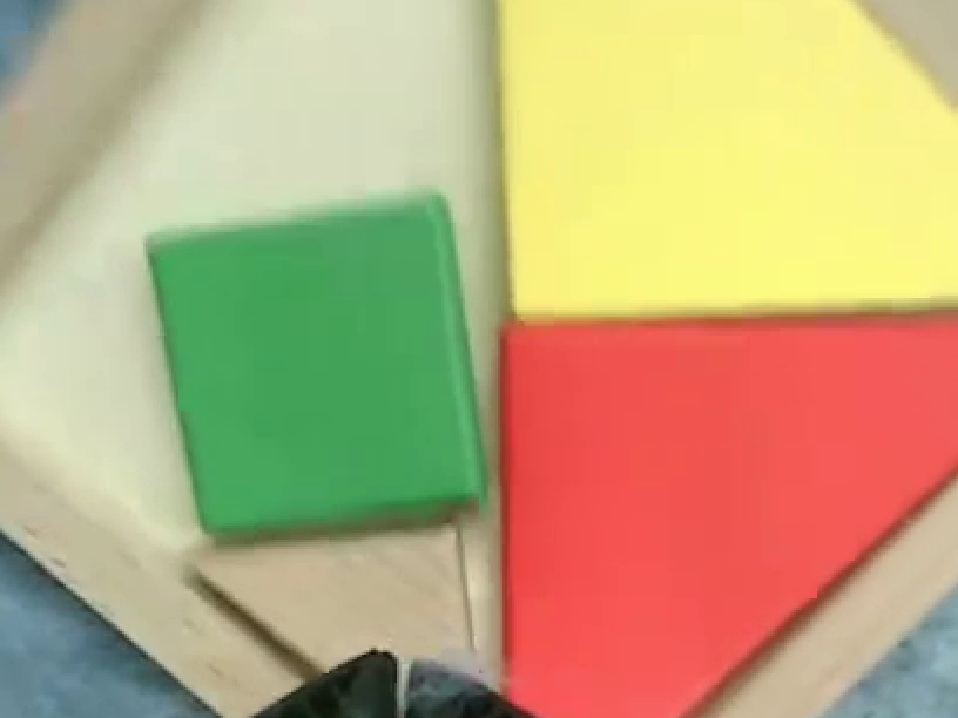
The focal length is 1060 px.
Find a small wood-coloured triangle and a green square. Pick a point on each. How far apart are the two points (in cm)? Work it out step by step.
Small wood-coloured triangle: at (348, 592), depth ~ 13.7 cm
Green square: at (315, 364), depth ~ 12.3 cm
Gap across the image ~ 2.8 cm
Depth gap = 13.7 - 12.3 = 1.4 cm
Straight-line distance = sqrt(gap across the image**2 + depth gap**2) = sqrt(2.8**2 + 1.4**2) = 3.1 cm
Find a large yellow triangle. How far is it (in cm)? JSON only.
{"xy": [745, 113], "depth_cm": 11.6}
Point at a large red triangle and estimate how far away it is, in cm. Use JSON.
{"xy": [745, 486], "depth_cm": 12.5}
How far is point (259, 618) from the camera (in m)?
0.14
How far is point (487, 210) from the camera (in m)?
0.13
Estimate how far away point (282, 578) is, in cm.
13.8
